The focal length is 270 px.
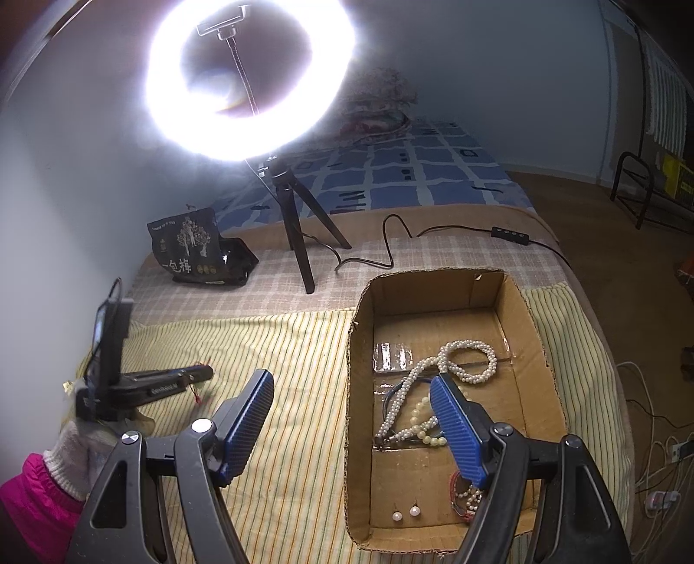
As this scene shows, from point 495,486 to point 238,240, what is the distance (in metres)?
0.461

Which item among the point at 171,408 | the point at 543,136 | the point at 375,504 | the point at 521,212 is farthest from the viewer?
the point at 543,136

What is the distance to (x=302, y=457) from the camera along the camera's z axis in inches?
9.11

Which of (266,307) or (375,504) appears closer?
(375,504)

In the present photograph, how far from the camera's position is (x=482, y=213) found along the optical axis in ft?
1.491

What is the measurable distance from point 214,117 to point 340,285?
0.995 ft

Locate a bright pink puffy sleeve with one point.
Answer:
(31, 495)

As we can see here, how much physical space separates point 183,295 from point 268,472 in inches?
15.24

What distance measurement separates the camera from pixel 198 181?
78.2cm

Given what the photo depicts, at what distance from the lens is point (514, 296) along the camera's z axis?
24.7 cm

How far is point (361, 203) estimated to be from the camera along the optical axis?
0.586 m

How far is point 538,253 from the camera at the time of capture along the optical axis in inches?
13.80

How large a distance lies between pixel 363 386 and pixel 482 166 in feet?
2.473

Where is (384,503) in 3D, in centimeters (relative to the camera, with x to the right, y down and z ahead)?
(3.1, 17.8, 18.5)

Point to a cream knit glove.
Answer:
(76, 451)

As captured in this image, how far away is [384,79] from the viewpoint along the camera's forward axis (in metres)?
0.716

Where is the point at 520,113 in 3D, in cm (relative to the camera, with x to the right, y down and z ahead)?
(100.9, -111.2, 102.5)

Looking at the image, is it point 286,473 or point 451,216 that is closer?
point 286,473

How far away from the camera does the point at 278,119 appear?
0.257m
